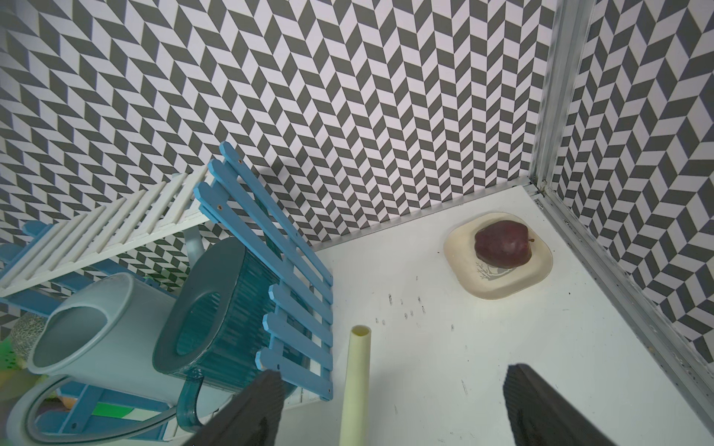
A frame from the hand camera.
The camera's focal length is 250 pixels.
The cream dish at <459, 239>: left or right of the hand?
right
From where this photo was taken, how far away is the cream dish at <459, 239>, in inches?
18.3
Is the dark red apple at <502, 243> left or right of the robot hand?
right
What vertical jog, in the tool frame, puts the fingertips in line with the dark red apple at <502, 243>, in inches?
3.9 down
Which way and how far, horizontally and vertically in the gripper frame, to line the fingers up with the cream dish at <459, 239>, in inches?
6.6 right; 5.4 down
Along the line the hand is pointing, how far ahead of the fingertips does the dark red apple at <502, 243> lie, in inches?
10.5
